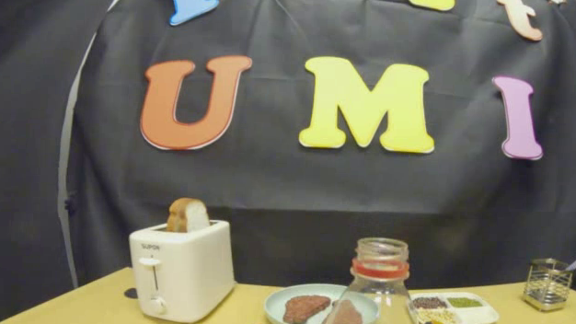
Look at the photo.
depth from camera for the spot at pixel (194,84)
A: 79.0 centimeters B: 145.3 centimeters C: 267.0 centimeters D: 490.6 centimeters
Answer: A
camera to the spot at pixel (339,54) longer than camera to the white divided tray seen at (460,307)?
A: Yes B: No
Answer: A
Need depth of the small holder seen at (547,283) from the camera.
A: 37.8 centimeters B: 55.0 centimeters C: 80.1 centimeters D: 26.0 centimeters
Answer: A
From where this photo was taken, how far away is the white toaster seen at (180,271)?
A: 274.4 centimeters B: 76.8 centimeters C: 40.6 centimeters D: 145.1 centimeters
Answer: C
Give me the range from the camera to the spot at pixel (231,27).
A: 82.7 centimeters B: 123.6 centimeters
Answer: A
